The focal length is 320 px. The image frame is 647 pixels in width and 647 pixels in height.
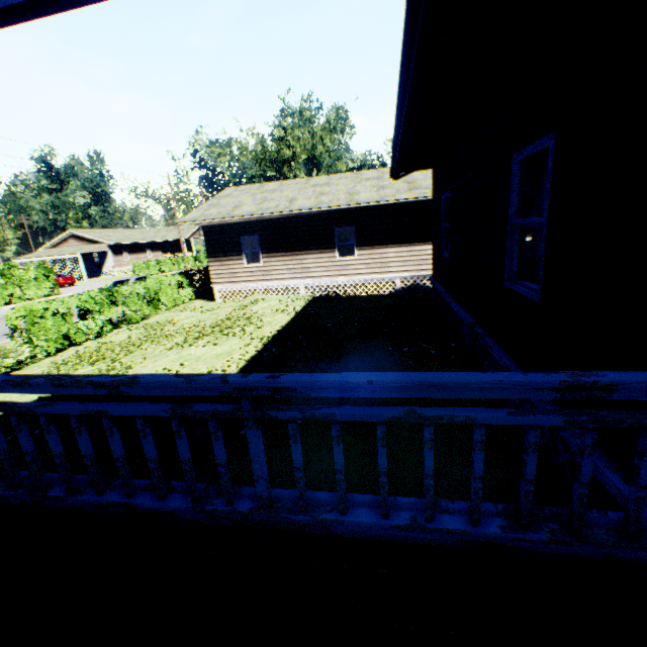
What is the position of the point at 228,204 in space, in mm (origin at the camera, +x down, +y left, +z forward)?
(-6466, 5145, 17609)

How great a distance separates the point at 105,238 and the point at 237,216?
1591 inches

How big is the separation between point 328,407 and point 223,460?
2.68 ft

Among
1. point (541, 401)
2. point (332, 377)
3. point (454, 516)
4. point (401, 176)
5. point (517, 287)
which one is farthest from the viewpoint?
point (401, 176)

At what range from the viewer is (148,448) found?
2182 millimetres

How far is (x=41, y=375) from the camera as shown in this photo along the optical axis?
223 centimetres

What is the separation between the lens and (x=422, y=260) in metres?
15.8

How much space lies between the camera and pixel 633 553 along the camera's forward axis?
1732 millimetres

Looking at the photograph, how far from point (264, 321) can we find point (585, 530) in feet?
30.3

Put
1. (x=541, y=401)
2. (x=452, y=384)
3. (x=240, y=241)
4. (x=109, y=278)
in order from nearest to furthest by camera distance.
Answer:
(x=452, y=384)
(x=541, y=401)
(x=240, y=241)
(x=109, y=278)

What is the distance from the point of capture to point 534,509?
79.9 inches

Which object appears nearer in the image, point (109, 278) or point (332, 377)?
point (332, 377)

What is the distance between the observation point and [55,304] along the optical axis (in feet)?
37.8

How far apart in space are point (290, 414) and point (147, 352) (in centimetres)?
934

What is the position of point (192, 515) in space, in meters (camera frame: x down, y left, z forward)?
(1.33, 0.91, 2.24)

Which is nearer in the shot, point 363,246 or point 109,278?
point 363,246

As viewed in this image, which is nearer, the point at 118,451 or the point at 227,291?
the point at 118,451

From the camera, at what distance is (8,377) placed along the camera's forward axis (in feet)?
7.38

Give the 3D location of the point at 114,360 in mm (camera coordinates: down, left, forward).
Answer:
(1041, 5888, 9125)

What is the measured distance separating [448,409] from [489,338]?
3.74 metres

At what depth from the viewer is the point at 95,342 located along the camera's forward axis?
41.6ft

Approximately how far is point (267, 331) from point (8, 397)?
6.32 meters

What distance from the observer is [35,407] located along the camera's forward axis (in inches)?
88.3
